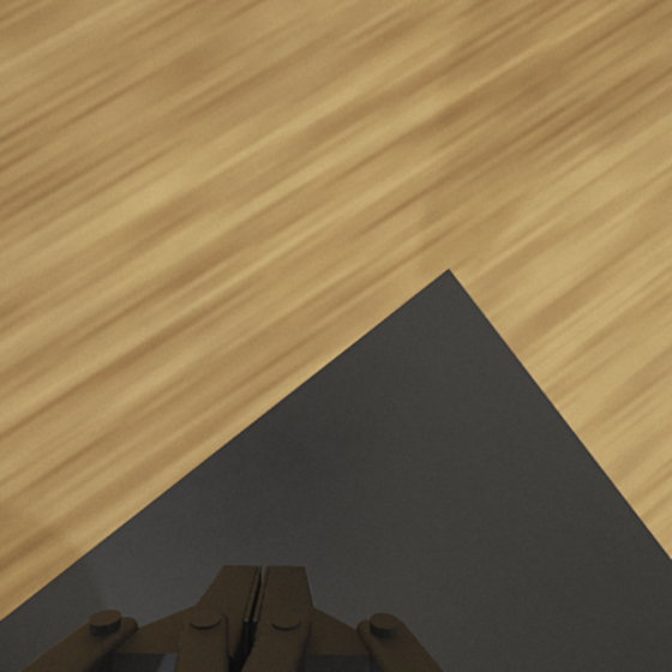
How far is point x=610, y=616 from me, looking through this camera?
0.166 m
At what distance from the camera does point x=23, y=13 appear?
0.157 m
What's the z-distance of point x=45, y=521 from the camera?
0.150 m
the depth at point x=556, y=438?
0.167 m
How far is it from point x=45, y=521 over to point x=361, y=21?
0.181 m
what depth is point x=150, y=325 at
0.156 m
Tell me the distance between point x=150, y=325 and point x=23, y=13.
0.101 m
